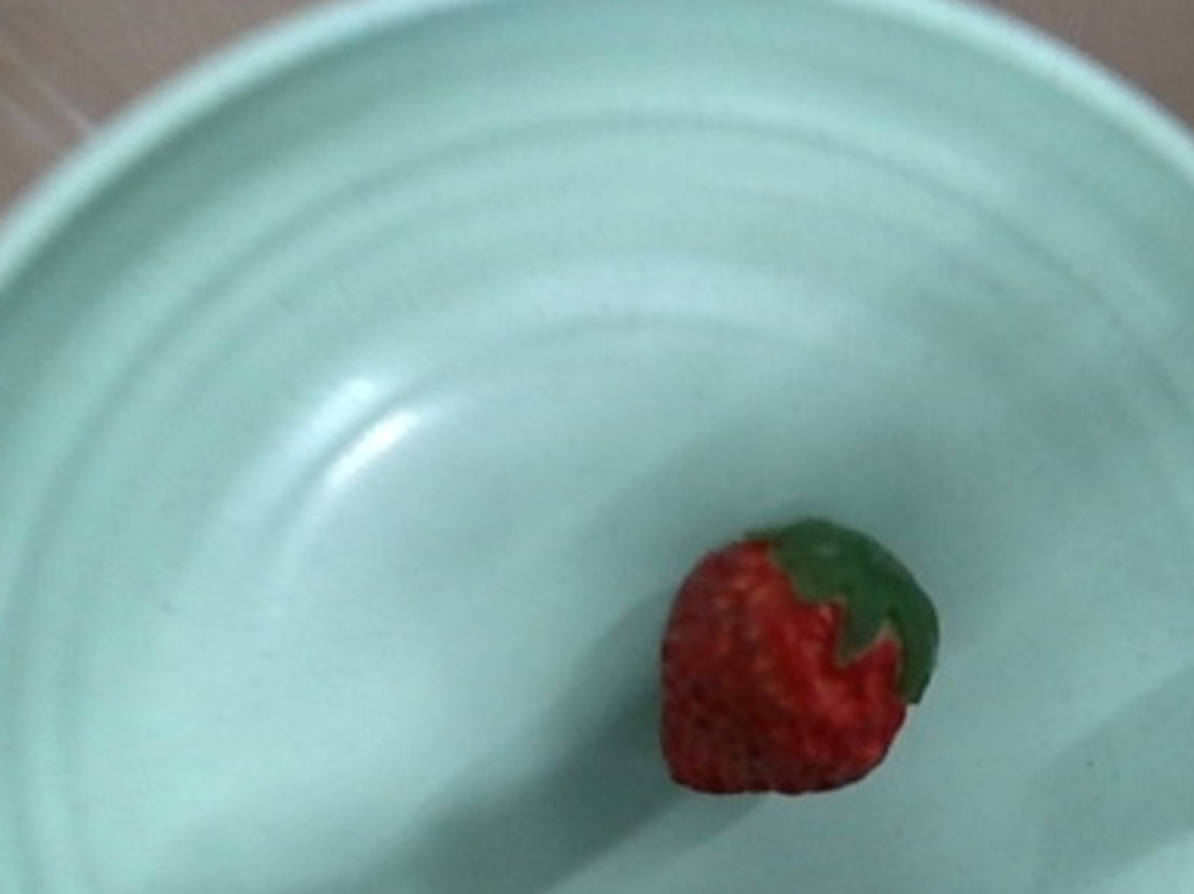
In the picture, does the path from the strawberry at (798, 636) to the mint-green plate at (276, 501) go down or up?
up

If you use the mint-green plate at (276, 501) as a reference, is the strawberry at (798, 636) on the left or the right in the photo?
right

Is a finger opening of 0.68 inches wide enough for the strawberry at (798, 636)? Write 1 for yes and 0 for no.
0

